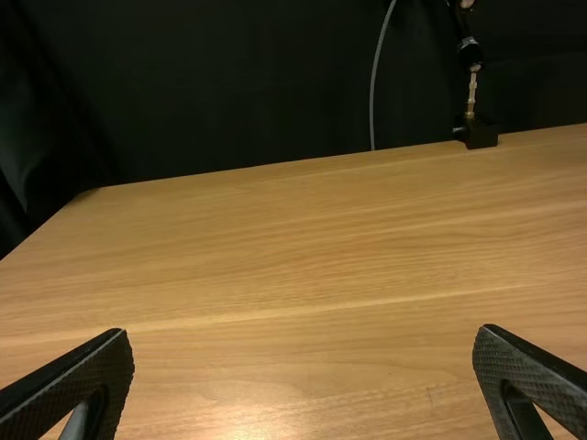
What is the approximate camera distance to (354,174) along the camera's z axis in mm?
534

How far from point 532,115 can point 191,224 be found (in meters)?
0.636

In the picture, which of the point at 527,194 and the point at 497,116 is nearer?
the point at 527,194

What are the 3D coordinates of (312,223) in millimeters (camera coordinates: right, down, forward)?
(19, 6, 434)

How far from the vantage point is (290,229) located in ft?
1.405

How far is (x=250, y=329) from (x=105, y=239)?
28.1 cm

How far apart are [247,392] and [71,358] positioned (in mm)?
205

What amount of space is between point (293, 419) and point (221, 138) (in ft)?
1.791

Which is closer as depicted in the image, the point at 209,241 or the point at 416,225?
the point at 416,225

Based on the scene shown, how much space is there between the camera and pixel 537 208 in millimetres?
395

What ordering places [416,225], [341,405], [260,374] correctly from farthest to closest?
[416,225]
[260,374]
[341,405]

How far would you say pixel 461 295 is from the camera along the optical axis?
0.300 metres

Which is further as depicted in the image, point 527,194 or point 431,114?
point 431,114

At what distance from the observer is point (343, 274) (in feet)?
1.132

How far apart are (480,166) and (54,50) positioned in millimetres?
700

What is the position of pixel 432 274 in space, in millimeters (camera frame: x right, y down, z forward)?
(124, 52, 328)

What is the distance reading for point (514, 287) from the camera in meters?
0.299

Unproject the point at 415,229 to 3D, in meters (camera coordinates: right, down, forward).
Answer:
(0.130, 0.013, 0.393)

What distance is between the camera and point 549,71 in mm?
622

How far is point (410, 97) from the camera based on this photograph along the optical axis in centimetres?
64.3

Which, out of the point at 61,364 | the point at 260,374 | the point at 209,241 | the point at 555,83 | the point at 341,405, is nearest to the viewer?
the point at 61,364

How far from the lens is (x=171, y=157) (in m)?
0.691

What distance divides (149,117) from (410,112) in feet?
1.572
